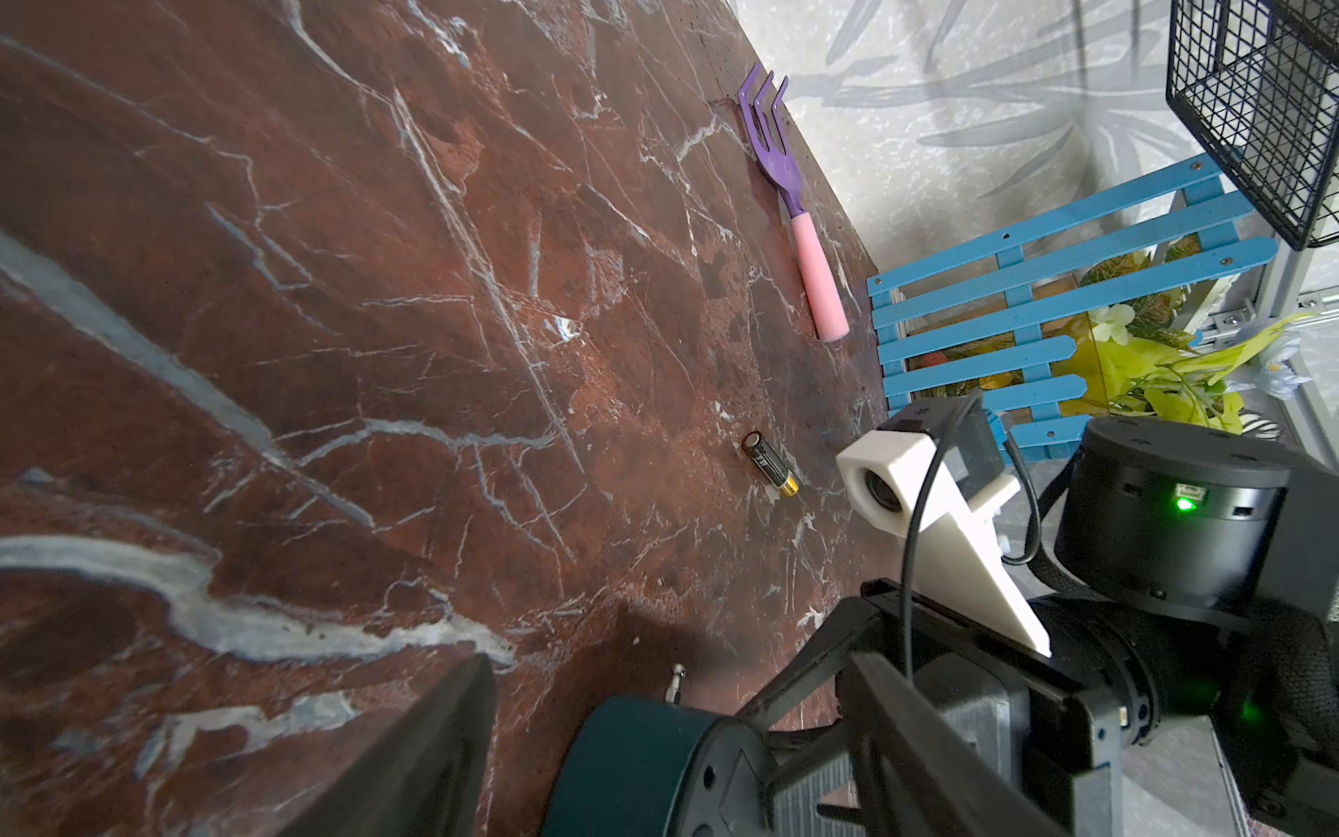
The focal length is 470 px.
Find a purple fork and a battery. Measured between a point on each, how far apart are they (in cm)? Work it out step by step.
Purple fork: pixel (769, 141), depth ≈ 39.4 cm
Battery: pixel (755, 446), depth ≈ 27.8 cm
Difference across the image ≈ 23.5 cm
Depth difference = 39.4 - 27.8 = 11.6 cm
Straight-line distance = sqrt(difference across the image^2 + depth difference^2) = sqrt(23.5^2 + 11.6^2) = 26.2 cm
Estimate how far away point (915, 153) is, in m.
0.524
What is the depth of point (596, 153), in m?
0.231
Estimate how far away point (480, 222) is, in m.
0.173
